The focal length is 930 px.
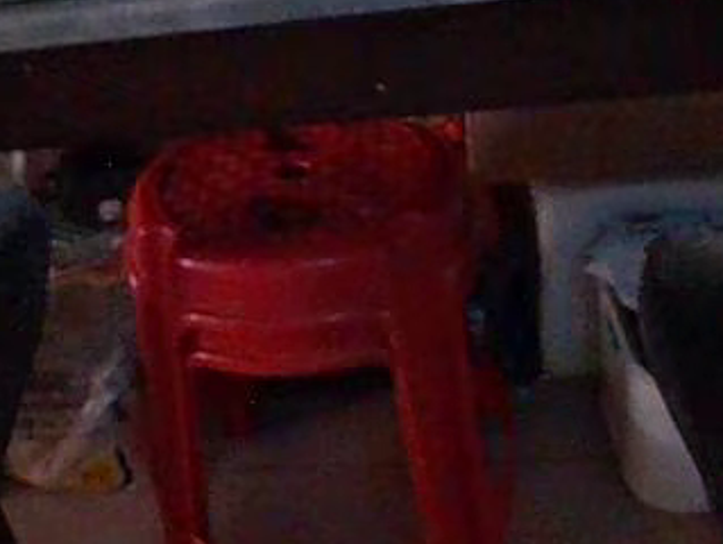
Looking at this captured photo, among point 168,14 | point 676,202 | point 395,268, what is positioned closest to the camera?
point 168,14

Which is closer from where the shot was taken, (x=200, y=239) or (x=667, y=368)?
(x=667, y=368)

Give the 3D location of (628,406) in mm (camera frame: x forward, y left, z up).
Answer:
(979, -271, -135)

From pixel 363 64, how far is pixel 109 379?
27.85 inches

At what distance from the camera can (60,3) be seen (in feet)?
1.588

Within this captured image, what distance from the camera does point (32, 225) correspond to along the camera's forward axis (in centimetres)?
9.3

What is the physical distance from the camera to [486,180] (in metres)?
1.052

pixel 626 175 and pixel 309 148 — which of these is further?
pixel 626 175

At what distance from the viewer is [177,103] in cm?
49.9

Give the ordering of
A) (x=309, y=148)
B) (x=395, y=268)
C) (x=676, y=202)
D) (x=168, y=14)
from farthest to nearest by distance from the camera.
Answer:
(x=676, y=202)
(x=309, y=148)
(x=395, y=268)
(x=168, y=14)

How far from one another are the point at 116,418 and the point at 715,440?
3.530 feet

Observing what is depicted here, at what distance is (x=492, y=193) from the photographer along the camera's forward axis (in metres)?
1.095

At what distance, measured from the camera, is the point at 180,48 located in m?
0.476

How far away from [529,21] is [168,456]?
0.576m

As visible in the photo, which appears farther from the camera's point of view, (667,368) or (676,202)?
(676,202)

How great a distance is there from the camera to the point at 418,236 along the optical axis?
2.401 feet

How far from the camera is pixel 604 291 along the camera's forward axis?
0.991m

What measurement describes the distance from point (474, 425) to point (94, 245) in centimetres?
47.7

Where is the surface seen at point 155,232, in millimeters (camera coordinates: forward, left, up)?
(776, 177, 35)

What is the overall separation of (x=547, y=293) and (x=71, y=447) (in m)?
0.607

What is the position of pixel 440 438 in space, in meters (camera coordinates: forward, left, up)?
(0.813, -0.067, -0.141)

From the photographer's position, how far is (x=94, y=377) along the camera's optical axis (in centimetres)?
108.1

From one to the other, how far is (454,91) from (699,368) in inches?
16.33
